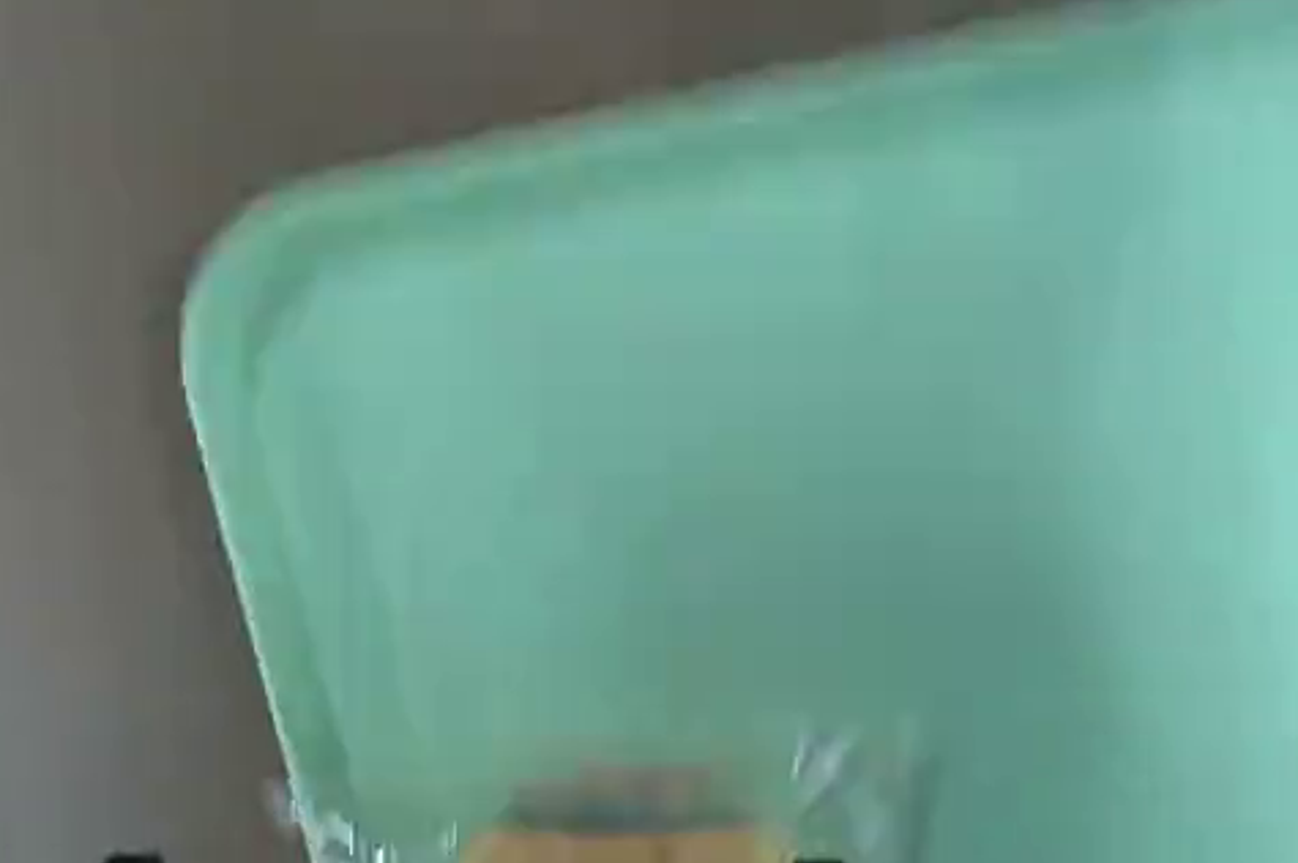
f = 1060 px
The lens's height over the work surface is 22 cm.
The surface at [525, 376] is 0 cm above the work surface.
